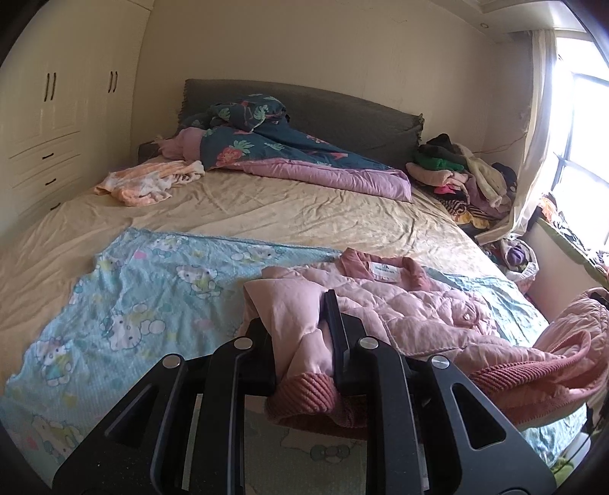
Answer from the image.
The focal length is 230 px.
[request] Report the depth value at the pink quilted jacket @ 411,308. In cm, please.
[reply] Approximately 36.4 centimetres.
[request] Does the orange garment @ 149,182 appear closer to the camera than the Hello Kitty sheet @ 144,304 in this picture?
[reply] No.
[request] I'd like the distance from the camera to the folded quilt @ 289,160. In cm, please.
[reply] Approximately 115.4 centimetres.
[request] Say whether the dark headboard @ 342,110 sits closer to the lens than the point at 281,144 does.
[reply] No.
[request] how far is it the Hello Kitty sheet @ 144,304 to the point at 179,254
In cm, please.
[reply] Approximately 17.4 centimetres.
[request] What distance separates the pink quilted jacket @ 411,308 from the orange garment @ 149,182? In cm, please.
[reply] Approximately 96.8 centimetres.
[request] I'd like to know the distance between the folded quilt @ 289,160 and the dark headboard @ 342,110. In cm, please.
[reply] Approximately 97.6 centimetres.
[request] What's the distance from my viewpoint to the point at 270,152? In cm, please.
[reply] Approximately 113.4 centimetres.
